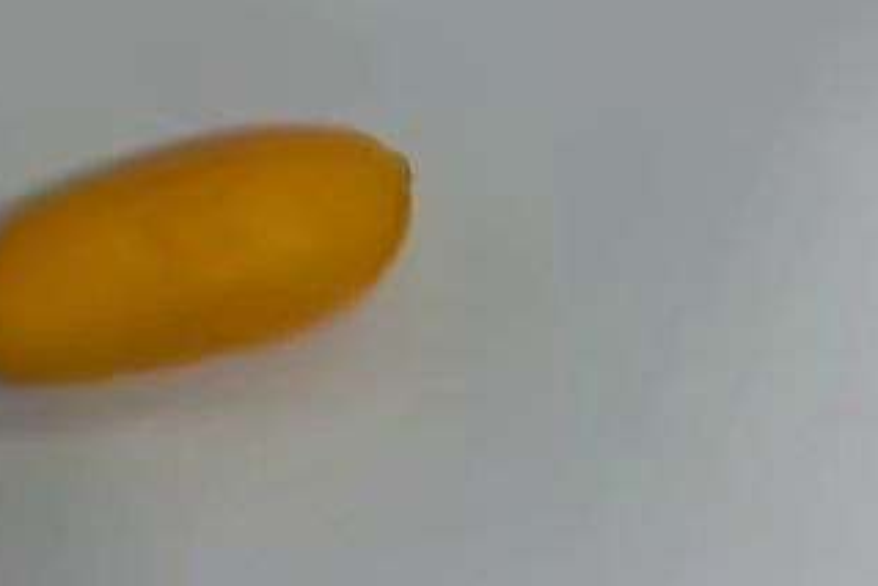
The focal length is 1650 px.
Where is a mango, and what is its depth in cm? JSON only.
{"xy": [183, 248], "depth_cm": 37.3}
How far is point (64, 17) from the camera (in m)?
0.458
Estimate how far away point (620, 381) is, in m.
0.430
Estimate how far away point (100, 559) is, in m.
0.390
